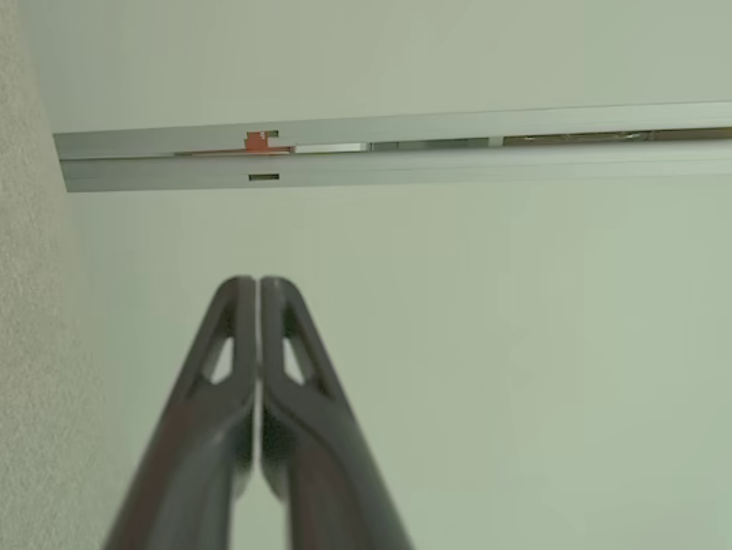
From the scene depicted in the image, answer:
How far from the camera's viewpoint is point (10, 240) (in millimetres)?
303

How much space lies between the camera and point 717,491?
3.649ft

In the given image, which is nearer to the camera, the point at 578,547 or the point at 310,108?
the point at 310,108

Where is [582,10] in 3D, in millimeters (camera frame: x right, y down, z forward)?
(207, -258, 684)

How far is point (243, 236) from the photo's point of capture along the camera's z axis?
785 millimetres

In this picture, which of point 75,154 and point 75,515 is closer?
point 75,515

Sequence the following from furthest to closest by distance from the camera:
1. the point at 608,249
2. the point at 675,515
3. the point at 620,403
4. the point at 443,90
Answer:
1. the point at 675,515
2. the point at 620,403
3. the point at 608,249
4. the point at 443,90

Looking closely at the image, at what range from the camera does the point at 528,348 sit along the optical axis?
3.023 feet

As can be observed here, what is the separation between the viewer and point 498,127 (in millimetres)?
743

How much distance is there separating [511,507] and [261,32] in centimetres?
81.4

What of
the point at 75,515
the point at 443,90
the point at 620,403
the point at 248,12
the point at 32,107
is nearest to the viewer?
the point at 32,107

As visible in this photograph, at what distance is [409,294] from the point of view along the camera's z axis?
856mm

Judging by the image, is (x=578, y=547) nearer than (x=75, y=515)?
No

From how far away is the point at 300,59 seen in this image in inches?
26.58

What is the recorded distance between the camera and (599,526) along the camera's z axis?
1.138m

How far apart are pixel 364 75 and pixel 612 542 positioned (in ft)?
2.901

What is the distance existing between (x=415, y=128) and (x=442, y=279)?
20.4cm

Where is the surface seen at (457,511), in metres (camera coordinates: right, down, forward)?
(0.139, 0.368, 1.092)

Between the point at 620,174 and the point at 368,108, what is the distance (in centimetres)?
29.4

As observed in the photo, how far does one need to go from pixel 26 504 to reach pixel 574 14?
64.3 centimetres

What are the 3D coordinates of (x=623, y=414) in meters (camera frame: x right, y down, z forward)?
(0.351, 0.191, 1.003)

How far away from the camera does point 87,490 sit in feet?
1.357

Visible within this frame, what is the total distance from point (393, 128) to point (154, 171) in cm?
27.1
